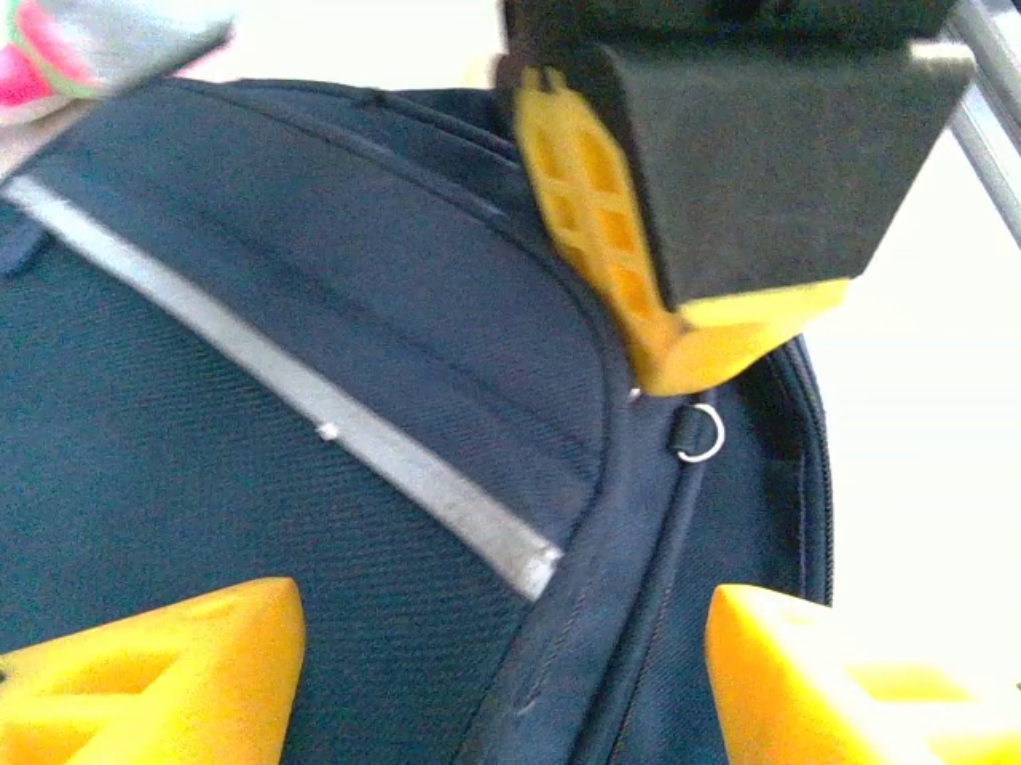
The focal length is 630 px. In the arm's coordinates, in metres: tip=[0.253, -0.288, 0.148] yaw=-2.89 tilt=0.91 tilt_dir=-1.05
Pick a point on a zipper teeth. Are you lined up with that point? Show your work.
Zipper teeth: at (795, 354)
Where the gripper would land if lowered vertically: (526, 620)
Error right in the picture ≈ 0.056 m
Error up in the picture ≈ 0.066 m
Picture right, in the arm's axes = (cos(yaw), sin(yaw)) = (cos(-2.89), sin(-2.89)) = (-0.969, -0.249)
Picture up, in the arm's axes = (-sin(yaw), cos(yaw)) = (0.249, -0.969)
Move = error right × picture right + error up × picture up = 0.056 × (-0.969, -0.249) + 0.066 × (0.249, -0.969) = (-0.038, -0.078) m
Target = tip + move = (0.253, -0.288) + (-0.038, -0.078) = (0.215, -0.366) m
Length of the move = √((-0.038)² + (-0.078)²) = 0.087 m
Lined up (within 0.02 m)? 0.087 ≥ 0.02, so no
